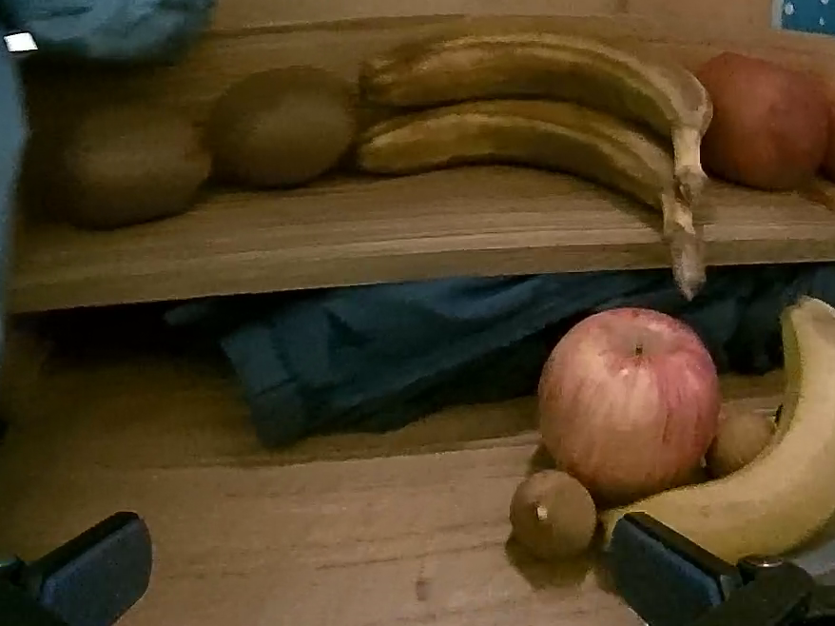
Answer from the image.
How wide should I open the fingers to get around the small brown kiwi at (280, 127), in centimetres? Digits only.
6.1
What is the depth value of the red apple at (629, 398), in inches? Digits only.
8.0
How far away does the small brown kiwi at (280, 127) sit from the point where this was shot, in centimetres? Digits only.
27.3
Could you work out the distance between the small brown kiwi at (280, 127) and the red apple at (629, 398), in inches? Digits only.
6.6
